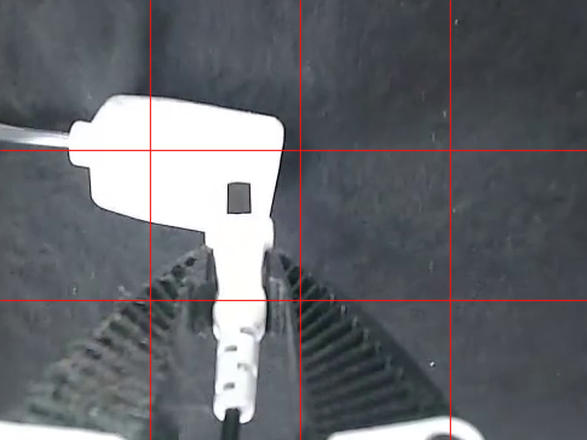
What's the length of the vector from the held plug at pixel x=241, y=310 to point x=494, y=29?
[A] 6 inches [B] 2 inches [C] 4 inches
[C] 4 inches

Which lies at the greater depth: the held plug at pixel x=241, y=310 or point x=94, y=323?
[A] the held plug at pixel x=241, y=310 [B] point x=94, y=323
[B] point x=94, y=323

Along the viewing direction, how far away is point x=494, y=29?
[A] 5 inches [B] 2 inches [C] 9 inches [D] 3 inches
[A] 5 inches

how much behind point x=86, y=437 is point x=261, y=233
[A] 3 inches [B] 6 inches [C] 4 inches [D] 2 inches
[D] 2 inches

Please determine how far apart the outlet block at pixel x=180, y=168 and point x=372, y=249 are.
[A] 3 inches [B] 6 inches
[A] 3 inches

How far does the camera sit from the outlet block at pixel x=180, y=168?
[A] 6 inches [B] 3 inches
[A] 6 inches

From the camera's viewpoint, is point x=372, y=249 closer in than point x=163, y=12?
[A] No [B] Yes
[A] No

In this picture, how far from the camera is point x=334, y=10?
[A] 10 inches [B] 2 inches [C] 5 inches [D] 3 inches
[C] 5 inches

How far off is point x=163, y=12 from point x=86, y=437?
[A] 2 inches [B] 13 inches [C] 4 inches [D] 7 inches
[C] 4 inches

